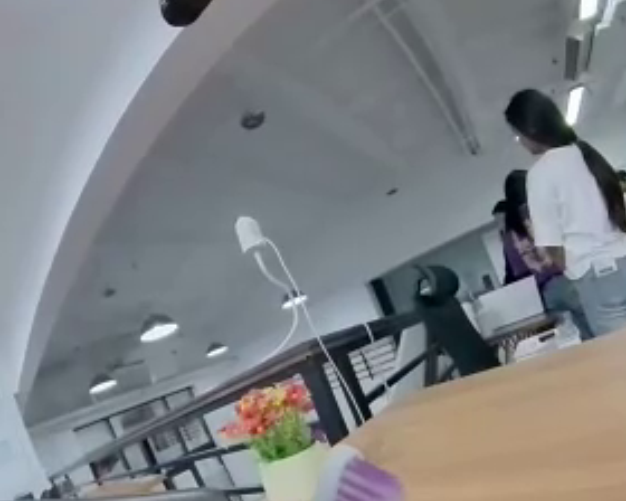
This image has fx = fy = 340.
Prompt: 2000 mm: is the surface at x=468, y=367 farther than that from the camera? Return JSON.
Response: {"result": false}

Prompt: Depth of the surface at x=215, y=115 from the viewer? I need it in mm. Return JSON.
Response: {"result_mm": 3145}

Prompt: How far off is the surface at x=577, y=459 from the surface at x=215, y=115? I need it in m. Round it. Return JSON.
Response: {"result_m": 3.44}

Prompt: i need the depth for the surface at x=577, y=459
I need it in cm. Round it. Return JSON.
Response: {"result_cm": 23}

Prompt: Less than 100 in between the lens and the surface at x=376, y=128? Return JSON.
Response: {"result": false}

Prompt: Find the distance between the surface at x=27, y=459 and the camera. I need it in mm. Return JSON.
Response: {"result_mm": 2879}

